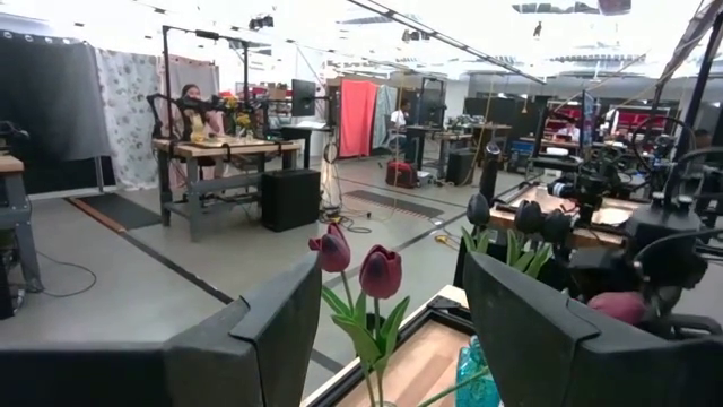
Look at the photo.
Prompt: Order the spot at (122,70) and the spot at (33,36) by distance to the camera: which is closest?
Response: spot at (33,36)

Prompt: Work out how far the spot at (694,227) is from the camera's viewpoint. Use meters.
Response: 0.37

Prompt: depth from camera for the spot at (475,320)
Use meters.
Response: 0.10

